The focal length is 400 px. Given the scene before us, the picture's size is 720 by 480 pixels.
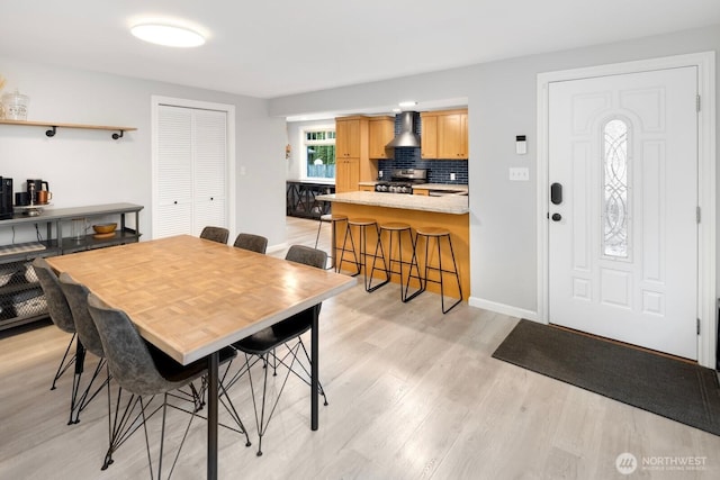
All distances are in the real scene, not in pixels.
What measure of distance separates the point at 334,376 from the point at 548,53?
296 centimetres

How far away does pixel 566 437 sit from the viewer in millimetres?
2045

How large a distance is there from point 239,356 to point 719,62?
3746mm

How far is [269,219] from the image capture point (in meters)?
5.94

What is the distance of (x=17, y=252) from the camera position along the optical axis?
3.23 meters

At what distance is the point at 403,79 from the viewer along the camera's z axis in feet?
13.4

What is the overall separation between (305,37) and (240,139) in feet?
9.15

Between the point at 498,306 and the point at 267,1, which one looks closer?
the point at 267,1

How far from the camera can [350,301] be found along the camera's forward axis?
404 cm

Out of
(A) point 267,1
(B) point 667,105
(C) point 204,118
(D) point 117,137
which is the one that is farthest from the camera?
(C) point 204,118

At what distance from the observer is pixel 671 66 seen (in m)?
2.71

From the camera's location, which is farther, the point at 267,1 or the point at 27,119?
the point at 27,119

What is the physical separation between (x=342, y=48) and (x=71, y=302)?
8.17 feet

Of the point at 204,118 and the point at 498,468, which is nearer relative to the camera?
the point at 498,468

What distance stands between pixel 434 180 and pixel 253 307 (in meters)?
6.43

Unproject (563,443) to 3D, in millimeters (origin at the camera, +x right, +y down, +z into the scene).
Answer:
(1010, 1013, 2004)

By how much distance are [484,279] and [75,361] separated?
10.6 ft

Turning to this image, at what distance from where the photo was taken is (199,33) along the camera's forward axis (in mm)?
2795

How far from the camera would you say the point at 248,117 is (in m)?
5.44

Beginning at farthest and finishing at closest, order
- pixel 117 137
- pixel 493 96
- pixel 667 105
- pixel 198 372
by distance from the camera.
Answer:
1. pixel 117 137
2. pixel 493 96
3. pixel 667 105
4. pixel 198 372

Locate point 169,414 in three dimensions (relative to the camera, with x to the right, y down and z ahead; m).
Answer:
(-1.05, 0.96, 2.23)

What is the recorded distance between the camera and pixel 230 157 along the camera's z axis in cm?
534

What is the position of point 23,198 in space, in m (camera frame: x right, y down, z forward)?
(-2.91, -0.36, 3.48)
